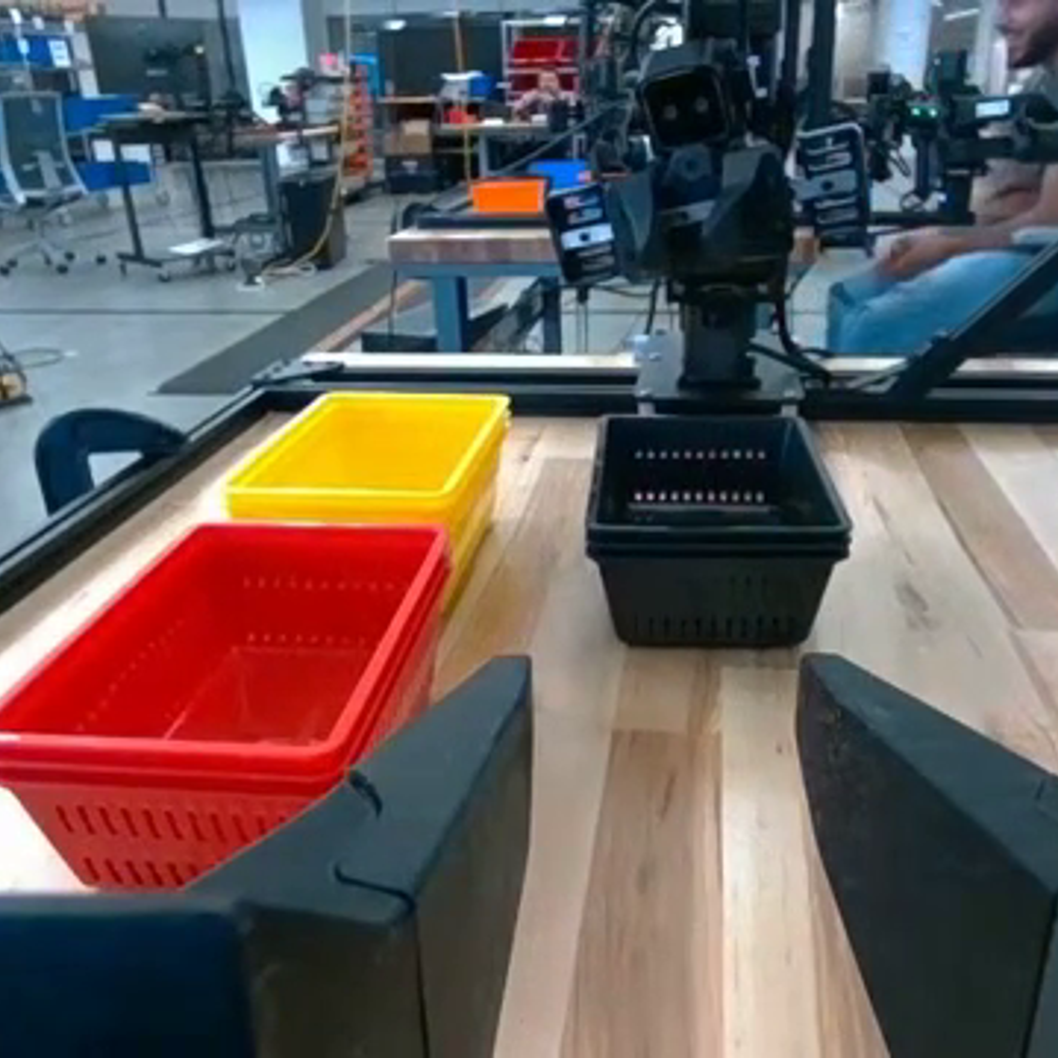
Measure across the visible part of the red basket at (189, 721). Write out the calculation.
Actual size ≈ 17.3 cm
Opposite edges: (52, 840), (414, 526)
Size in the image = sqrt((414 - 52)^2 + (840 - 526)^2) = 479 px
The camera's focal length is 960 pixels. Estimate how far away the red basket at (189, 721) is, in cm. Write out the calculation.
Depth = focal length * actual size / size in the image = 960 * 17.3 / 479 = 34.7 cm
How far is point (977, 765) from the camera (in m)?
0.077
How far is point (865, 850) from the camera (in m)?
0.086
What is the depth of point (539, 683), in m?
0.421
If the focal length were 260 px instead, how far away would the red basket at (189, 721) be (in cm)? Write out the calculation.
Depth = focal length * actual size / size in the image = 260 * 17.3 / 479 = 9.4 cm
